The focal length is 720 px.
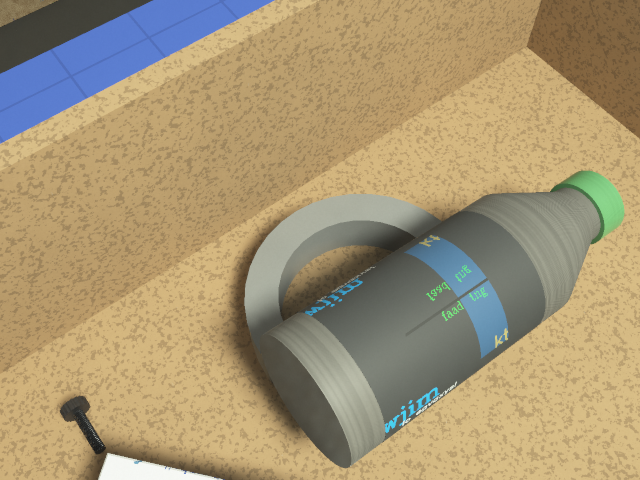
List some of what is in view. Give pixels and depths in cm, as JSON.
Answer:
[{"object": "bolt", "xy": [78, 415], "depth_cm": 31.1}]

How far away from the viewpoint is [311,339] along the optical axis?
0.798ft

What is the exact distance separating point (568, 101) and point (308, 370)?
253 mm

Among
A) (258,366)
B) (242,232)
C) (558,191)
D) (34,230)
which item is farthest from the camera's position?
(242,232)

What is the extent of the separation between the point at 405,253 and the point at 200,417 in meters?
0.121

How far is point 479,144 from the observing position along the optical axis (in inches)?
15.39

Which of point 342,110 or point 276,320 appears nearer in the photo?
point 276,320

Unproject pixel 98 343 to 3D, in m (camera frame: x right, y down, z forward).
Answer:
(-0.103, 0.048, 0.336)

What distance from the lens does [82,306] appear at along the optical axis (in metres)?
0.331

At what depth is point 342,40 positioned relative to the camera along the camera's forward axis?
12.17 inches

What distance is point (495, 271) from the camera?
0.263 m

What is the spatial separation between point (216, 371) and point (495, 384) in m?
0.126

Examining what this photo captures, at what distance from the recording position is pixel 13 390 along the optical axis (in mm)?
325

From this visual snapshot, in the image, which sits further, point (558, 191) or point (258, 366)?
point (258, 366)

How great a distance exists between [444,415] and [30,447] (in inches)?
7.11

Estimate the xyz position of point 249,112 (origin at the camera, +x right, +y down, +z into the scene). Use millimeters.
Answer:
(-30, -54, 305)

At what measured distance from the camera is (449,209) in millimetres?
370

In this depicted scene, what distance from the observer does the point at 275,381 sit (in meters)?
0.279
